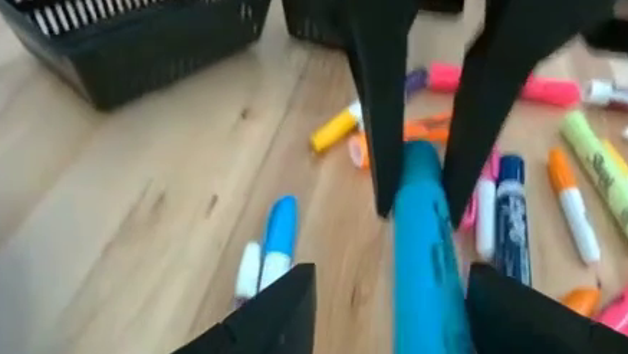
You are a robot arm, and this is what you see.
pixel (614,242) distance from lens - 25.9 centimetres.
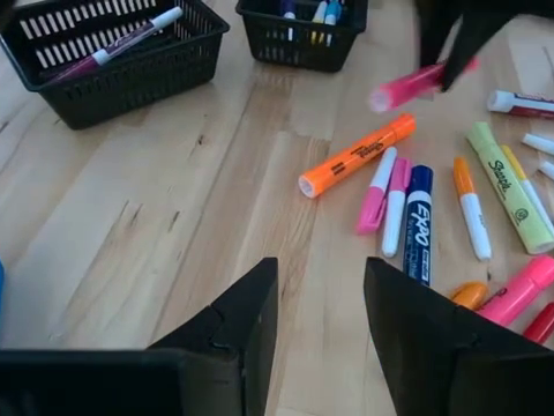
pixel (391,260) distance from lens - 24.4 centimetres.
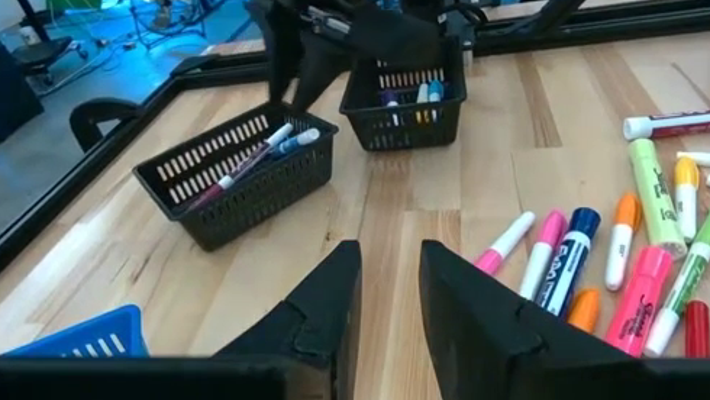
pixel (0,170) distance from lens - 270.6 centimetres.
